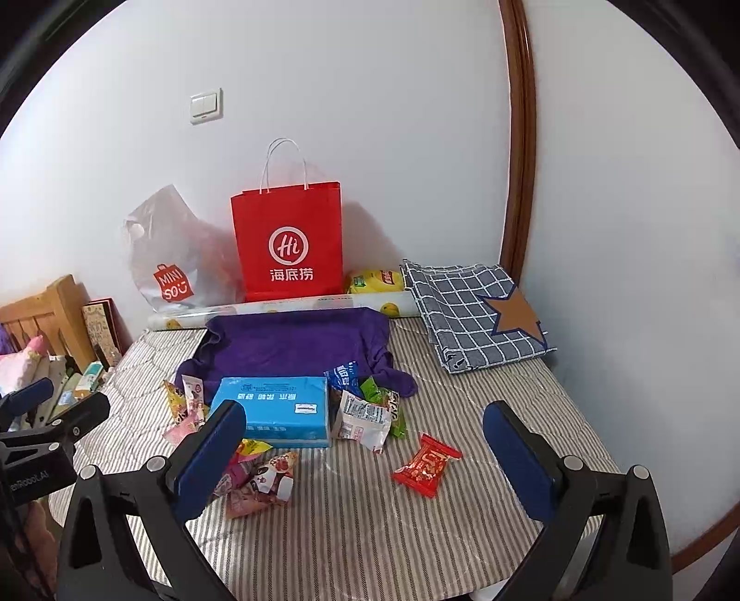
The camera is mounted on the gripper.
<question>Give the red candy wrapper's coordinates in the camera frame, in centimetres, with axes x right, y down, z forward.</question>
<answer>(7.2, 16.6, 29.4)</answer>
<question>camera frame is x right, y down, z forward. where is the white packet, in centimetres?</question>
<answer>(-0.3, 12.4, 34.7)</answer>
